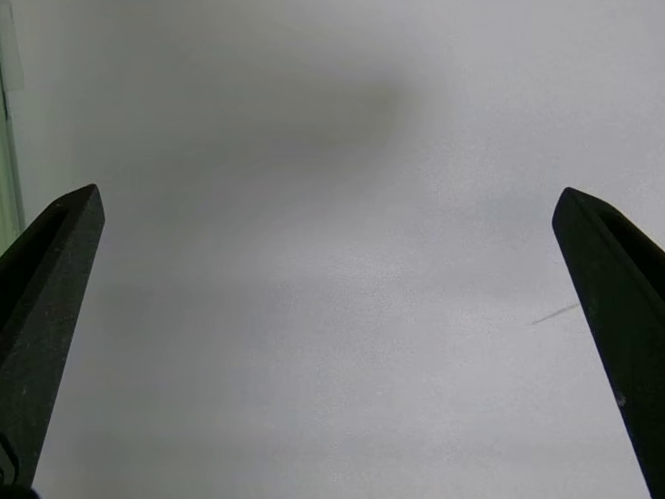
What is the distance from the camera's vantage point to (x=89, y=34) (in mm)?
199

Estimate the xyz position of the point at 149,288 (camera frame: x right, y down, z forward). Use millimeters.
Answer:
(-71, 15, 221)

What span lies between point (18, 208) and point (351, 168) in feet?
0.41

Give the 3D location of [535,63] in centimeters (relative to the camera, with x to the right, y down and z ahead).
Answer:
(6.9, -6.4, 20.7)

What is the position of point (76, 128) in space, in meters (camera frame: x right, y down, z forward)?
(-0.094, -0.044, 0.206)

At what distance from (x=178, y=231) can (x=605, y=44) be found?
0.535 ft

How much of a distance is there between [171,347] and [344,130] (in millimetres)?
107

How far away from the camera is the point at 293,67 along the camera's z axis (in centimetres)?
20.4

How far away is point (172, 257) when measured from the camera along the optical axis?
21.8 centimetres

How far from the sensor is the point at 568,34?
20.5 centimetres

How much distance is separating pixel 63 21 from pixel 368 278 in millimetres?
144

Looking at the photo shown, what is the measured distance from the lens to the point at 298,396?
0.764 ft

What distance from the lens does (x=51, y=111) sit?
0.20m

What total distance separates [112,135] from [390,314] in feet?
0.40

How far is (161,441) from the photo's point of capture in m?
0.24

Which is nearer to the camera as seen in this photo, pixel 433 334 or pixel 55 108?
pixel 55 108

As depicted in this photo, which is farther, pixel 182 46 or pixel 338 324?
pixel 338 324

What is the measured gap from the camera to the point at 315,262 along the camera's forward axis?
0.724ft

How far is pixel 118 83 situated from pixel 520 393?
19.0 cm

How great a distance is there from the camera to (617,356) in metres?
0.10

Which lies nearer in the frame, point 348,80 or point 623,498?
point 348,80
